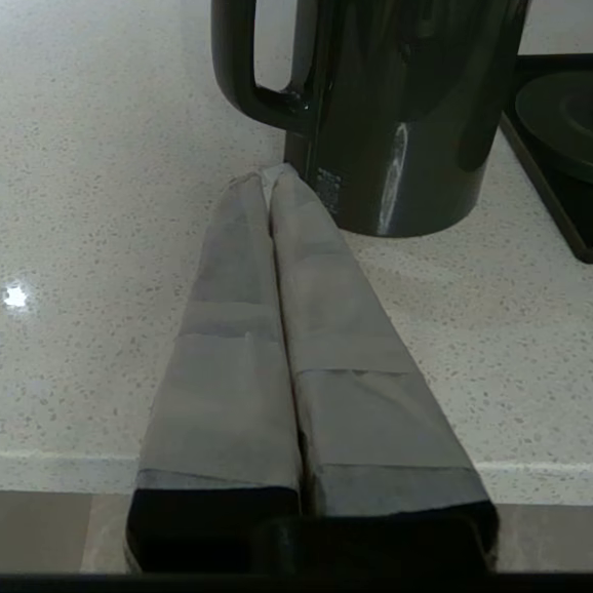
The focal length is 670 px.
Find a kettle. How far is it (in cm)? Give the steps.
Pixel: (410, 39)
Edges: (211, 46), (519, 46)
Apparent span = 519 − 211 = 308 px
Real span ≈ 17.2 cm
Depth = focal length × real span ÷ apparent span = 670 × 17.2 ÷ 308 = 37.4 cm
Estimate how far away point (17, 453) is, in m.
0.34
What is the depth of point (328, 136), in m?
0.42
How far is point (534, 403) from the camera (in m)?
0.35
